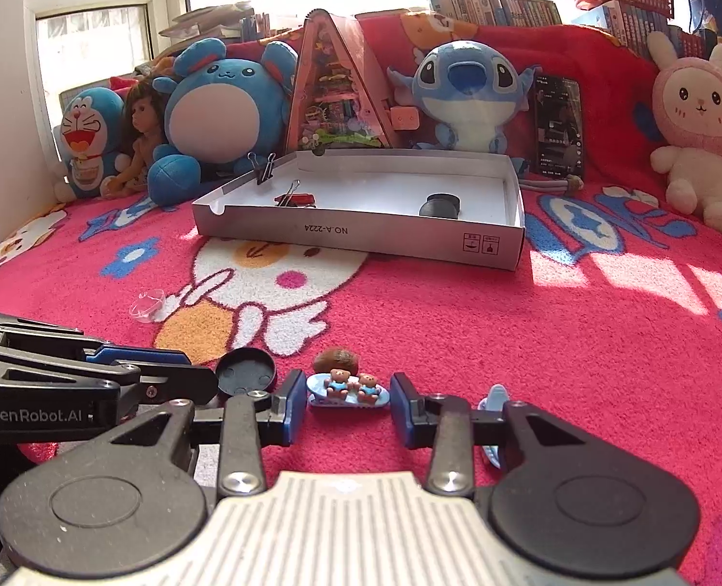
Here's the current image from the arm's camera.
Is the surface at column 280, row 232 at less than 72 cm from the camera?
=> yep
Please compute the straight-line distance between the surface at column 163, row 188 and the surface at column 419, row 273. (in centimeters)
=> 36.3 cm
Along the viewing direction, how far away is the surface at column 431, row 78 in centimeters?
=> Looks like 38.8 cm.
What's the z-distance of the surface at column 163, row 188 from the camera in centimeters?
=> Looks like 41.1 cm.
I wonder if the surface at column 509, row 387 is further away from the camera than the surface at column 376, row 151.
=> nope
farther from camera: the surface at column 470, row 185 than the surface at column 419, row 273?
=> yep
